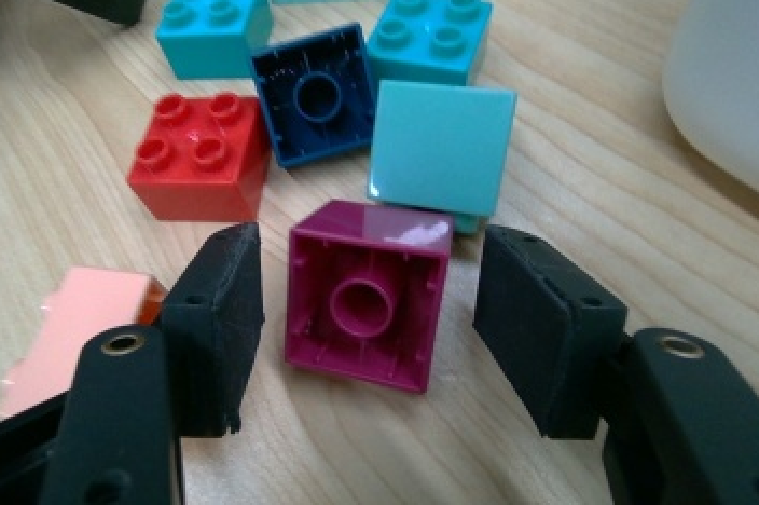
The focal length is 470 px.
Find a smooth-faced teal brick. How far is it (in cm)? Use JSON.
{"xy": [438, 149], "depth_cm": 11.0}
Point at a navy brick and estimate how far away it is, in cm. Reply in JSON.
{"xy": [313, 96], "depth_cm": 13.6}
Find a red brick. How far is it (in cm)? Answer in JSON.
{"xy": [199, 154], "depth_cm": 12.3}
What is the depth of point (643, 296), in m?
0.109
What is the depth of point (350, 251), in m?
0.103
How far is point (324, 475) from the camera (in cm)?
10.0
